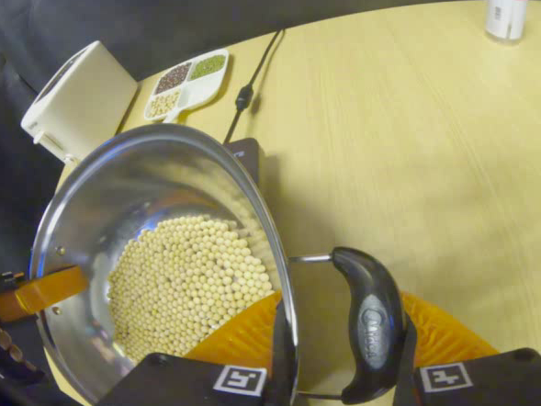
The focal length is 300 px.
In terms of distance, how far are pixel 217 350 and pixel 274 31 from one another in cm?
56.3

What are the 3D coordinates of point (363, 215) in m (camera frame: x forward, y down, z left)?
(0.264, 0.014, -0.085)

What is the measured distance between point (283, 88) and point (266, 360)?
384 mm

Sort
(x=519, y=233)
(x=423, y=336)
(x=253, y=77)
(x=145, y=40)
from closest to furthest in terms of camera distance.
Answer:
(x=423, y=336), (x=519, y=233), (x=253, y=77), (x=145, y=40)

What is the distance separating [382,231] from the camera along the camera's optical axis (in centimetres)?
25.0

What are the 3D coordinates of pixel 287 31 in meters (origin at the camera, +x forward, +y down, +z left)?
(0.459, -0.354, -0.014)

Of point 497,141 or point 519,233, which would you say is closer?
point 519,233

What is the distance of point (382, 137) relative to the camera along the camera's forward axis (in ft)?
0.953

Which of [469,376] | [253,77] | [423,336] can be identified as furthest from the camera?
[253,77]

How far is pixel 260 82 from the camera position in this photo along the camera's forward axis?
0.413 metres

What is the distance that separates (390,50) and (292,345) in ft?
1.387

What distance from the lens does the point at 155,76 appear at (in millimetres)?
544

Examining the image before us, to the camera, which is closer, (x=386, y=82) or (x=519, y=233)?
(x=519, y=233)

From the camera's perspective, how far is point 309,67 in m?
0.387

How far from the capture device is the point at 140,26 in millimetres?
427

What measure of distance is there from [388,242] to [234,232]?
0.432 feet

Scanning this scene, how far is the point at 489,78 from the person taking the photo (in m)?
0.261

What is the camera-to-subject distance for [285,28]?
1.510ft

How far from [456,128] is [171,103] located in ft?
1.362

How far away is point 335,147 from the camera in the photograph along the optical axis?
1.015 ft

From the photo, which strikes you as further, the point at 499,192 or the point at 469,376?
the point at 499,192

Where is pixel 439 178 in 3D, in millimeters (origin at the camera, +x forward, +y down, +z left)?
(246, -23, -159)

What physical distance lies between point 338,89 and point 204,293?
0.309 m
